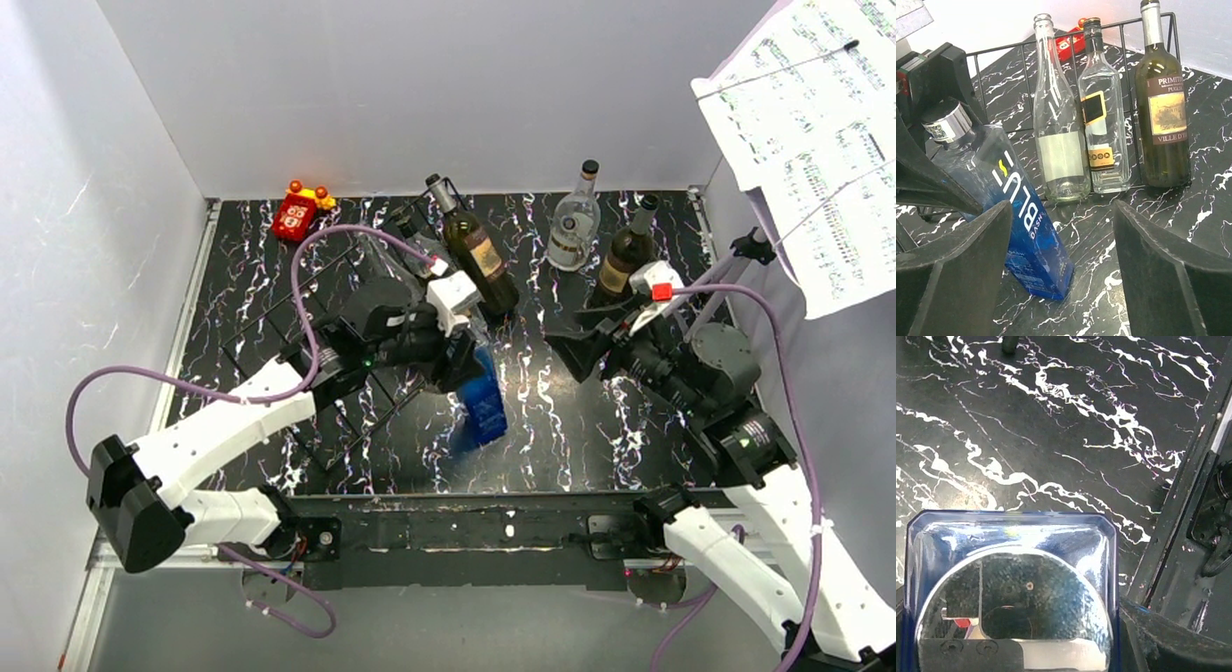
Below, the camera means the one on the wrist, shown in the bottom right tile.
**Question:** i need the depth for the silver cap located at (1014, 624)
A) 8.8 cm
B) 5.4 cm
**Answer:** A

